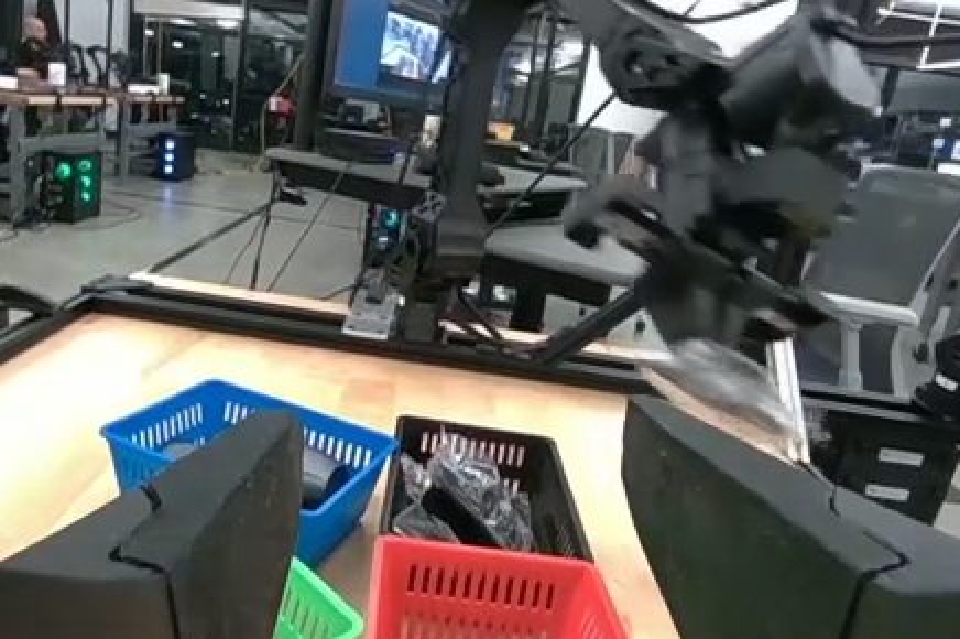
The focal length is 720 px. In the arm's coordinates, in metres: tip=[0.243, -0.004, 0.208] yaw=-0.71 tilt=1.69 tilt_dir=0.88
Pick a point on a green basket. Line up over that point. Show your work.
Green basket: pixel (315, 622)
Spot straight below the gripper: below the image
Offset right in the image ≈ -0.024 m
Offset up in the image ≈ 0.171 m
Image right, in the arm's axes = (cos(yaw), sin(yaw)) = (cos(-0.71), sin(-0.71)) = (0.758, -0.652)
Image up, in the arm's axes = (-sin(yaw), cos(yaw)) = (0.652, 0.758)
Move = offset right · image right + offset up · image up = -0.024 · (0.758, -0.652) + 0.171 · (0.652, 0.758) = (0.093, 0.145) m
Goal = tip + move = (0.243, -0.004) + (0.093, 0.145) = (0.336, 0.141) m
Length of the move = √(0.093² + 0.145²) = 0.172 m
Lined up already (within 0.02 m)? 0.172 ≥ 0.02, so no
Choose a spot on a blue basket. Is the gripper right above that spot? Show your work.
Blue basket: pixel (194, 413)
Spot straight below the gripper: below the image
Offset right in the image ≈ -0.133 m
Offset up in the image ≈ 0.370 m
Image right, in the arm's axes = (cos(yaw), sin(yaw)) = (cos(-0.71), sin(-0.71)) = (0.758, -0.652)
Image up, in the arm's axes = (-sin(yaw), cos(yaw)) = (0.652, 0.758)
Move = offset right · image right + offset up · image up = -0.133 · (0.758, -0.652) + 0.370 · (0.652, 0.758) = (0.140, 0.367) m
Goal = tip + move = (0.243, -0.004) + (0.140, 0.367) = (0.383, 0.363) m
Length of the move = √(0.140² + 0.367²) = 0.393 m
Lined up (within 0.02 m)? 0.393 ≥ 0.02, so no
